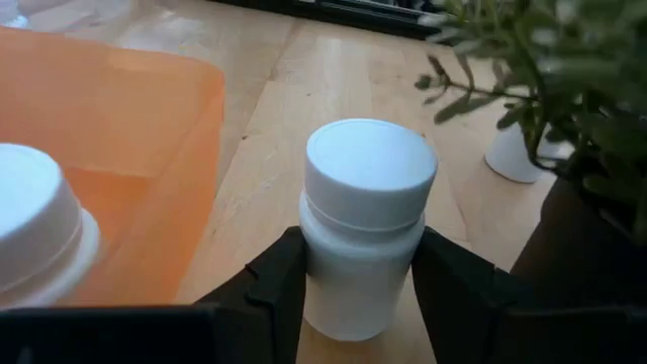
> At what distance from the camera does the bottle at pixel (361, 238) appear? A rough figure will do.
9 cm
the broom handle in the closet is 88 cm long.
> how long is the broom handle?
88 cm
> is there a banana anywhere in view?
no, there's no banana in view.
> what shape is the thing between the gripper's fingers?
roughly a cylinder
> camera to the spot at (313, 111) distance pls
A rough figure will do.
26 cm
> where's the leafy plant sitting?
in the dark pot
